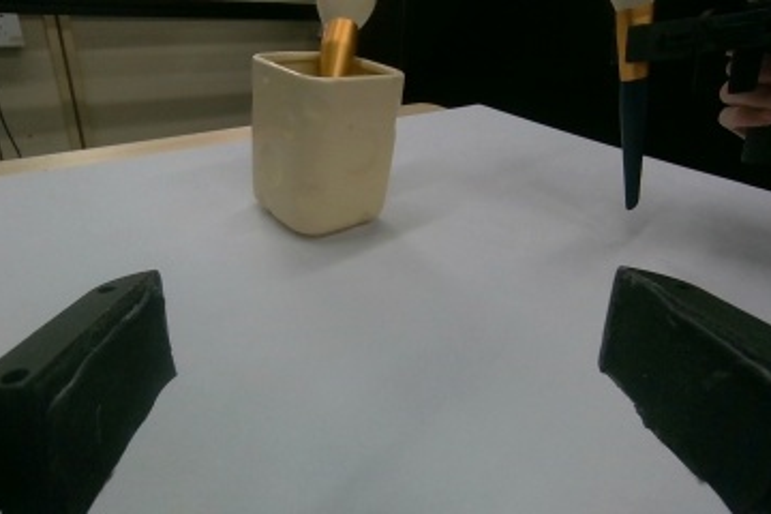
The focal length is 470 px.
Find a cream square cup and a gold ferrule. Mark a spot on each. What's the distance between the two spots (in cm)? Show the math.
Cream square cup: pixel (324, 118), depth ≈ 27.5 cm
Gold ferrule: pixel (339, 35), depth ≈ 31.8 cm
Difference across the image ≈ 7.1 cm
Depth difference = 31.8 - 27.5 = 4.3 cm
Distance = √(difference across the image² + depth difference²) = √(7.1² + 4.3²) = 8.3 cm
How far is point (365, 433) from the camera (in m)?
0.194
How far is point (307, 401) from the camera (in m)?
0.206
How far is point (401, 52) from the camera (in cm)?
148.7
